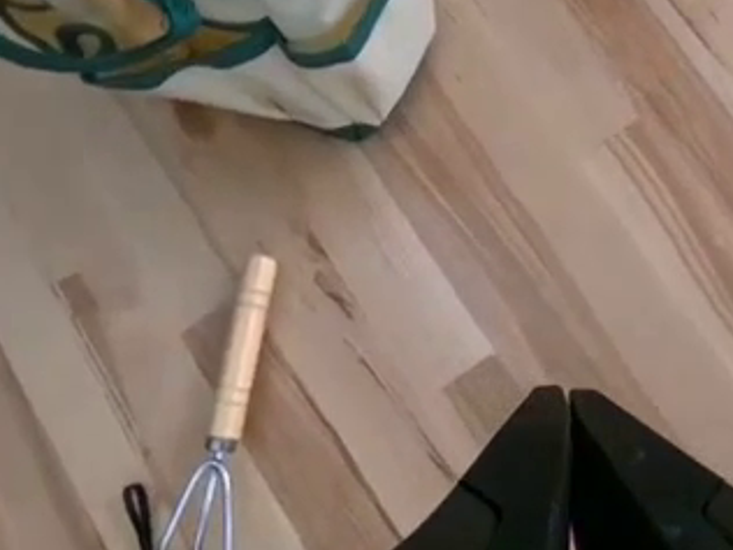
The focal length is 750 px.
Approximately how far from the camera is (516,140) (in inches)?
15.10

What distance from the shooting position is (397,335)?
385 millimetres

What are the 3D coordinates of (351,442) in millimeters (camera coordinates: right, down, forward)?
(-6, 84, 383)

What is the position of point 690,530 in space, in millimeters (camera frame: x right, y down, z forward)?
(28, 22, 61)

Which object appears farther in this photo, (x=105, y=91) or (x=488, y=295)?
(x=105, y=91)

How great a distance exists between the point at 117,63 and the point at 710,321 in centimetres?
27.9

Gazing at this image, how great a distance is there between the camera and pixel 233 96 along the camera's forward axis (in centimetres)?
34.6

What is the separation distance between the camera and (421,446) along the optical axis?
1.222 feet

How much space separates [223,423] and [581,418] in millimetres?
311

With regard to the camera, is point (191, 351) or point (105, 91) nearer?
point (191, 351)

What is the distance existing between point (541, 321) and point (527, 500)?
30.5 cm

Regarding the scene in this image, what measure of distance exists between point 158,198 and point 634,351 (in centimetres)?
26.6

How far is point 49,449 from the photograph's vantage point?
16.92 inches

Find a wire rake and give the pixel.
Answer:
(226,425)

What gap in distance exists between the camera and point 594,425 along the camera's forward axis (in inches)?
3.40

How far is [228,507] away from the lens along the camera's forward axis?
1.285ft

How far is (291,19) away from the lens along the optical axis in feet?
0.951

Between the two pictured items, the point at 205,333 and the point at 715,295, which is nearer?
the point at 715,295
